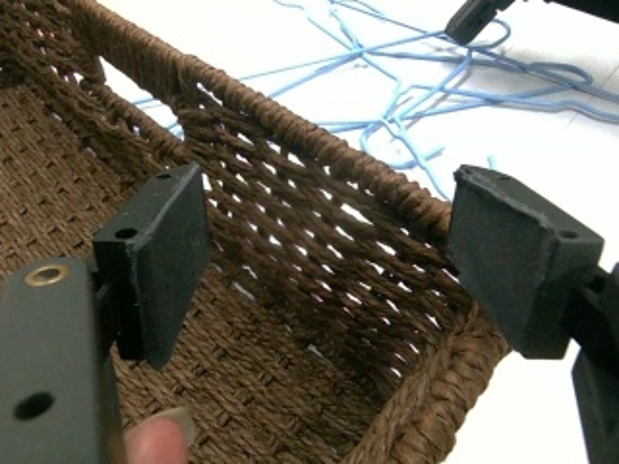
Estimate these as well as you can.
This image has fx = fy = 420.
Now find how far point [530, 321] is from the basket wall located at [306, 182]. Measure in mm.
Approximately 89 millimeters.
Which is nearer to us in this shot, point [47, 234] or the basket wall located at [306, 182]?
The basket wall located at [306, 182] is in front.
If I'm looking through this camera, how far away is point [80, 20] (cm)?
20.3 centimeters from the camera.
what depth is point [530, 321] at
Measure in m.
Looks like 0.081 meters.
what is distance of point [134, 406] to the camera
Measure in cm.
18.4 centimeters or so.
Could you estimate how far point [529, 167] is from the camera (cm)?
I'd estimate 31.9 centimeters.
